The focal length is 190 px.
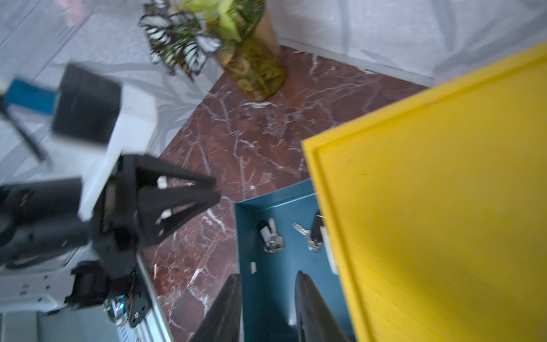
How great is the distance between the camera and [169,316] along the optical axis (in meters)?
0.440

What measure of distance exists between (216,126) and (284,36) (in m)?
0.335

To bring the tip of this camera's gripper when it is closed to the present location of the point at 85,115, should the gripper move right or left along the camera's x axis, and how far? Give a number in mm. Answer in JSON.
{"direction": "left", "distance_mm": 99}

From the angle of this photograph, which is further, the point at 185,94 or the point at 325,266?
the point at 185,94

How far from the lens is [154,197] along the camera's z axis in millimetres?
161

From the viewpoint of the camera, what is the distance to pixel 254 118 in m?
0.530

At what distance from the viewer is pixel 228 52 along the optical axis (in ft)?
1.120

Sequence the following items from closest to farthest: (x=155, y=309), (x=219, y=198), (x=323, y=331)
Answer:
(x=323, y=331) < (x=219, y=198) < (x=155, y=309)

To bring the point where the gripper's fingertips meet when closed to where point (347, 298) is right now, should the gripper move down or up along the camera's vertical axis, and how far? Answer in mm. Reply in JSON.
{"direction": "down", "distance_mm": 30}

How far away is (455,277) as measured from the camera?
0.114m

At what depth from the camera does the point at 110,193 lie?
0.151 meters

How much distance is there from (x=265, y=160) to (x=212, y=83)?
38.6cm

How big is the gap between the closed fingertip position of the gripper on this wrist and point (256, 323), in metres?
0.226

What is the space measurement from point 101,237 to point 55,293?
1.354 feet

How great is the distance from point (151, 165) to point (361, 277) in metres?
0.196

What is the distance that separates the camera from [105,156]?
0.121 metres

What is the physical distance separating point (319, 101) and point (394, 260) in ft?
1.302

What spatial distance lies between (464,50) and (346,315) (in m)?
0.433

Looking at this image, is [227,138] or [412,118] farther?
[227,138]

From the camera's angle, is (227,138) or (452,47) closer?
(452,47)

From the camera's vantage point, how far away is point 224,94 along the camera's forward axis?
622mm

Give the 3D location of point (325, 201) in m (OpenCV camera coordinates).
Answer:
(0.048, 0.022, 0.157)

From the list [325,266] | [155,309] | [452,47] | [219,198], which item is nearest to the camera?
[219,198]

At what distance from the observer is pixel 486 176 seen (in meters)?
0.122

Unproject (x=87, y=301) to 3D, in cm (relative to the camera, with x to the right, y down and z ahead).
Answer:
(-39.3, 26.5, 42.0)

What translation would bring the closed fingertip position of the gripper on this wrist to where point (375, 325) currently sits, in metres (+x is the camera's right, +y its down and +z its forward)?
(0.069, 0.041, 0.027)

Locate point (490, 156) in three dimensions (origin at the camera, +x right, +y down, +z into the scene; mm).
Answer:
(144, -10, 124)
